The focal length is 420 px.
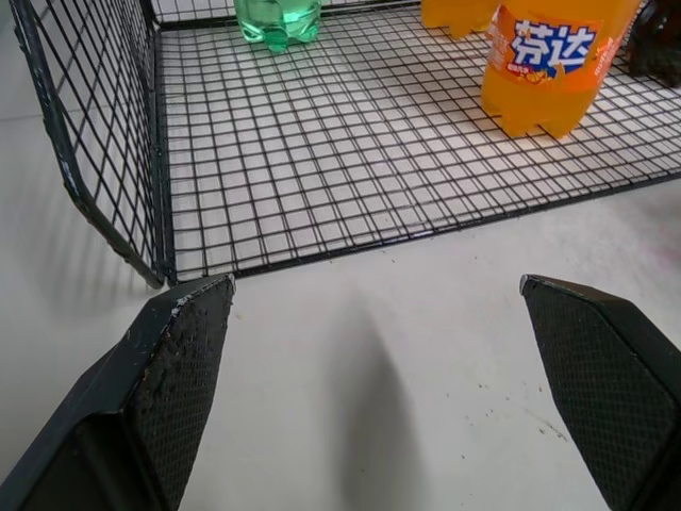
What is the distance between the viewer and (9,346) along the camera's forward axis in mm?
147

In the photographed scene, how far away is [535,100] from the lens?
8.37 inches

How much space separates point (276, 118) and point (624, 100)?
21.8 cm

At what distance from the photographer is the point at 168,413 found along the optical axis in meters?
0.066

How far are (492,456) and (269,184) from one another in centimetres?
14.9

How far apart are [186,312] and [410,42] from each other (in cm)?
30.0

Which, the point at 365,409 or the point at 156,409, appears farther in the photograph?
the point at 365,409

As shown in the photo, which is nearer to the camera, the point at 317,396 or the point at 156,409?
the point at 156,409

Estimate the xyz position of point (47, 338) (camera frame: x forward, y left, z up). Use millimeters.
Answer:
(150, 106, -29)

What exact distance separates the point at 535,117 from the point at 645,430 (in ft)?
0.645

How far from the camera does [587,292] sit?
8.2 centimetres

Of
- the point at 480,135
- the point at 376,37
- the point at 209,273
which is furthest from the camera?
the point at 376,37

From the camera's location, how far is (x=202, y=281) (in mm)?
96

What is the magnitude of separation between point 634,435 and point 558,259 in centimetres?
12.8

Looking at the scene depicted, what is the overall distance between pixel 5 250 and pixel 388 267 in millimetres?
163

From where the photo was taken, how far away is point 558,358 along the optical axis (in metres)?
0.087

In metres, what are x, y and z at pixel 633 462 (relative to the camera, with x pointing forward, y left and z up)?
(0.064, -0.045, -0.032)

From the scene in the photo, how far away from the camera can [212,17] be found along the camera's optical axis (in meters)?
0.321

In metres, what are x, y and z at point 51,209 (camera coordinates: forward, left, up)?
(0.192, 0.134, 0.023)

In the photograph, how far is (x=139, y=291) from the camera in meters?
0.164

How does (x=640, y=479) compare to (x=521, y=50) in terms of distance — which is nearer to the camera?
(x=640, y=479)

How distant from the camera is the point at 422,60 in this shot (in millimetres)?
291

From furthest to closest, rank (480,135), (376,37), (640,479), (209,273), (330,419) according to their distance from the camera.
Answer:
(376,37)
(480,135)
(209,273)
(330,419)
(640,479)
